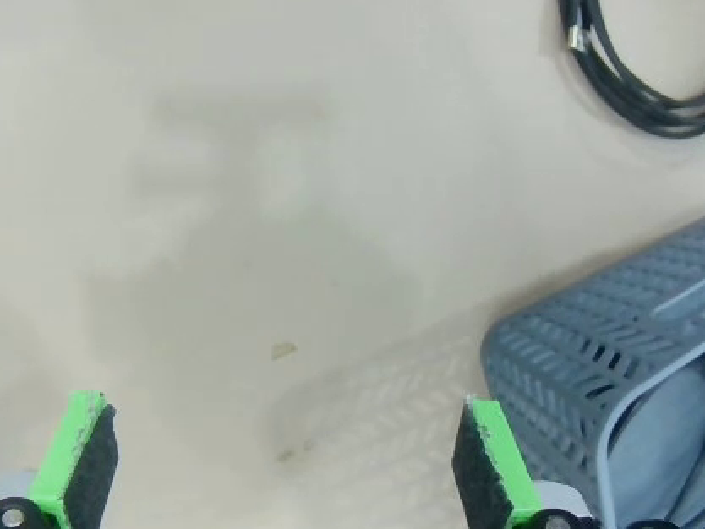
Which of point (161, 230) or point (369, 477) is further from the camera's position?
point (369, 477)

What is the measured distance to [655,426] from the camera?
36.9 centimetres

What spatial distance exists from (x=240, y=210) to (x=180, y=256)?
0.119 feet

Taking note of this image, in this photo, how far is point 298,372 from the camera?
30.7 cm

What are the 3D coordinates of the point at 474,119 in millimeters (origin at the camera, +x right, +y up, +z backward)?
(63, 74, -305)

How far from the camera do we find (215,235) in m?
0.286

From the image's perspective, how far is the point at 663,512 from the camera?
389 mm

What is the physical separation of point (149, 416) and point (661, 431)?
0.323 m

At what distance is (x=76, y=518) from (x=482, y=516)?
0.073 metres

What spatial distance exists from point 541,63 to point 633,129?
0.072 m

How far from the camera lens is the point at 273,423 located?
12.17 inches

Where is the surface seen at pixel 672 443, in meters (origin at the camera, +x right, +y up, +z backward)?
(0.222, -0.126, -0.376)

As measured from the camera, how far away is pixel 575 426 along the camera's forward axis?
22.8 cm

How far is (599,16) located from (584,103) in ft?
0.165

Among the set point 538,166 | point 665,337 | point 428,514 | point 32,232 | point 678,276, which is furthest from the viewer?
point 428,514

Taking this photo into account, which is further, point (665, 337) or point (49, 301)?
point (49, 301)

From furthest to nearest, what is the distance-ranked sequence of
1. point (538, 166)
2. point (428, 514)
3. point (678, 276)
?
1. point (428, 514)
2. point (538, 166)
3. point (678, 276)

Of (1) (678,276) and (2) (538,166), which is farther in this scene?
(2) (538,166)

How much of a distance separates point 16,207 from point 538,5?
0.287 m

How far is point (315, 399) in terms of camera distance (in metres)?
0.312

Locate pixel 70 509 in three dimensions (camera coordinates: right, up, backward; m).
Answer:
(-0.048, -0.042, -0.092)

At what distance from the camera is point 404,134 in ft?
0.979

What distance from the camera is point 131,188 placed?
0.273 metres
